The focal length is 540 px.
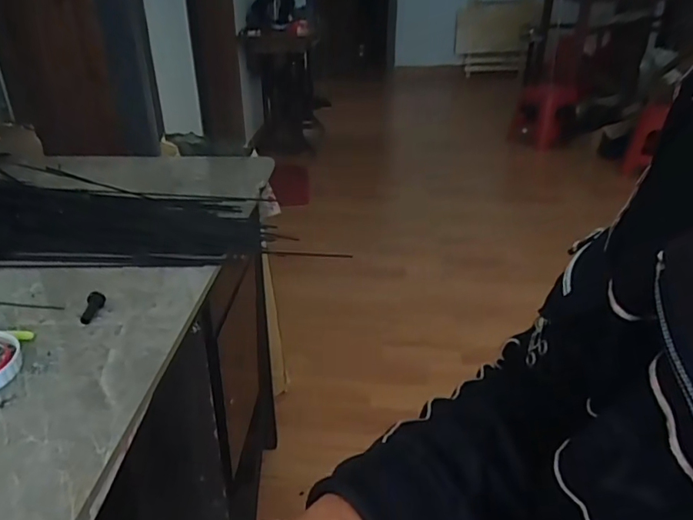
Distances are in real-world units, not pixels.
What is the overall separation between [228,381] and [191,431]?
62.7 cm

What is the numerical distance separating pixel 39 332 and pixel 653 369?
0.533 meters

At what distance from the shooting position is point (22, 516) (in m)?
0.341

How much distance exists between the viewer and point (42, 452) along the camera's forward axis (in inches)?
15.27

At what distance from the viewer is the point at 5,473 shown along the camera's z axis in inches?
14.64

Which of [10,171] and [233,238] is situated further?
[10,171]

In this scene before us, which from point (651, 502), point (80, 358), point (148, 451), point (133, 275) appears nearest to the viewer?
point (651, 502)

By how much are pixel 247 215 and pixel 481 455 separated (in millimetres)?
597

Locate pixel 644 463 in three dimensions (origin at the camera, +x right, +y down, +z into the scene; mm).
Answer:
(113, 77, 215)

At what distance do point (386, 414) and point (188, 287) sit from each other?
1080mm

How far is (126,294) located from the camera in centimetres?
58.8

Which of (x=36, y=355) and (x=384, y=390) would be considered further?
(x=384, y=390)

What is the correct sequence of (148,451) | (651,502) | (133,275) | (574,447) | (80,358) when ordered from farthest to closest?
1. (148,451)
2. (133,275)
3. (80,358)
4. (574,447)
5. (651,502)

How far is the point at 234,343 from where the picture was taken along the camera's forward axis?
4.940 feet

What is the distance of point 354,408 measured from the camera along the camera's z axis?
1554mm

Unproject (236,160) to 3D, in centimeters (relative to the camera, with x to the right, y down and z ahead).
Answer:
(-22.0, -19.8, 105.5)

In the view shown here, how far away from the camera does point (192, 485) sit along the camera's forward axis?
38.70 inches

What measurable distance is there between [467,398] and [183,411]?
67.4cm

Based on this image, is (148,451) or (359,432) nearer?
(148,451)

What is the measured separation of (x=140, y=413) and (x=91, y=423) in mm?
39

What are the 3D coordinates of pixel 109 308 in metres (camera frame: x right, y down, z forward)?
(-0.256, 0.053, 0.562)

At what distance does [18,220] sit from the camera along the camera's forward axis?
2.333 ft

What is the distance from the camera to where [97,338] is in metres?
0.517
